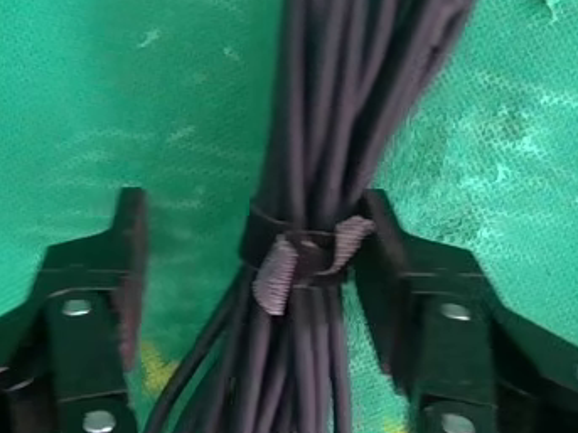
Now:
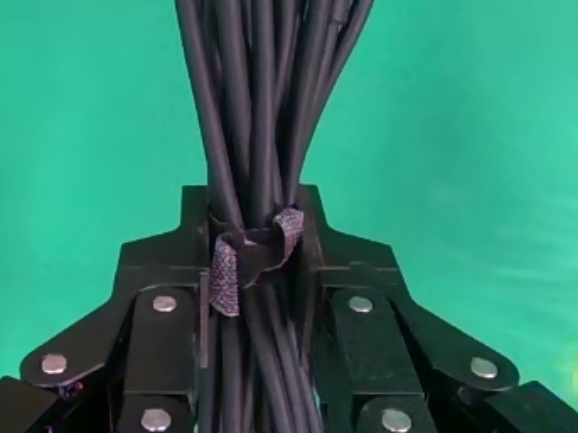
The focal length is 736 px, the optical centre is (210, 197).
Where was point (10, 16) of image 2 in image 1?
out of view
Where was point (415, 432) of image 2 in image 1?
on the gripper
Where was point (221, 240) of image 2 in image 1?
on the gripper
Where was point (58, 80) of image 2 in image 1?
out of view
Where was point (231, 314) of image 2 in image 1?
moved
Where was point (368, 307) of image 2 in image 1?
on the gripper
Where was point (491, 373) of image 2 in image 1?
on the gripper
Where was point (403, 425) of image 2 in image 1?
on the gripper
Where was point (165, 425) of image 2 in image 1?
on the gripper
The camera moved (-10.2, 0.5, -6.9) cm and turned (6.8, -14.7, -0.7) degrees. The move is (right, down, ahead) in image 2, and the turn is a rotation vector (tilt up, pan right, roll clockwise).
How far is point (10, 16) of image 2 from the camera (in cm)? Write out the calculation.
Match in image 1: out of view, so can't triangulate
Depth by eye ≈ 29.4 cm
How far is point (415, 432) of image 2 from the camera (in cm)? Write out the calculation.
Match in image 1: it moves with the camera, so can't triangulate
Depth by eye ≈ 9.2 cm
